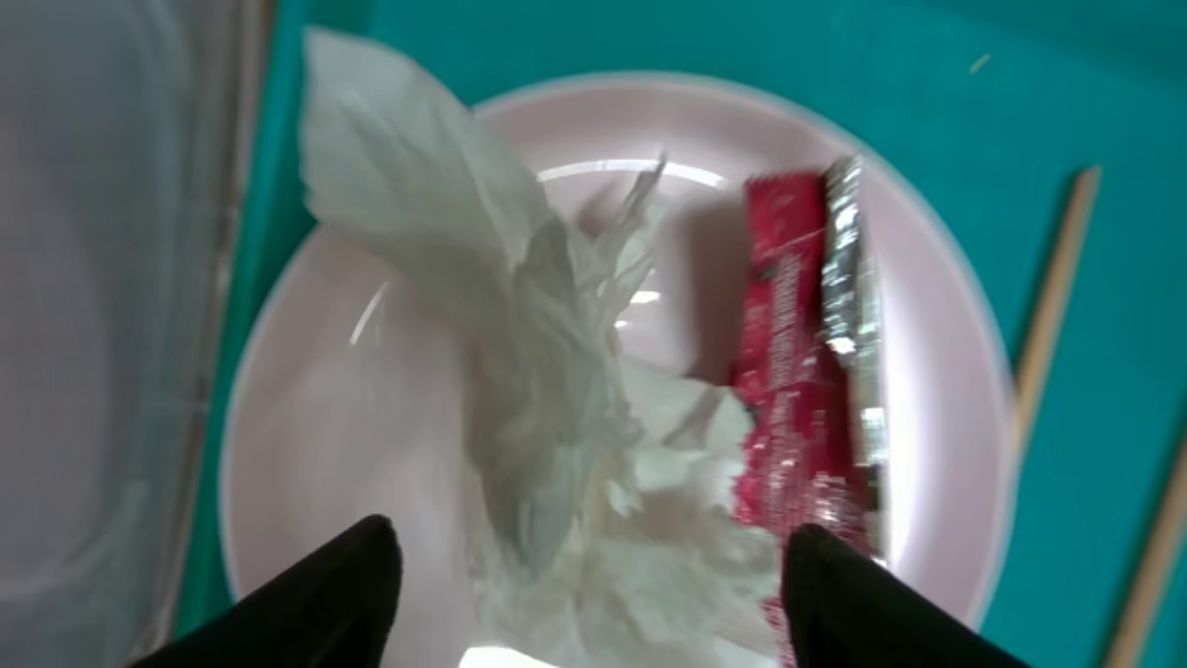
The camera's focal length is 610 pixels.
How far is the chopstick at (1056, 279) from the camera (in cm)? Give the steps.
Real size: about 8.4 cm
Endpoints: (1014, 437), (1087, 170)
Size in the image = sqrt((1087 - 1014)^2 + (437 - 170)^2) = 277 px
Distance = focal length * real size / size in the image = 610 * 8.4 / 277 = 18.5 cm
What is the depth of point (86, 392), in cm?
14.1
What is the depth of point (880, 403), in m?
0.133
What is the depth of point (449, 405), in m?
0.151
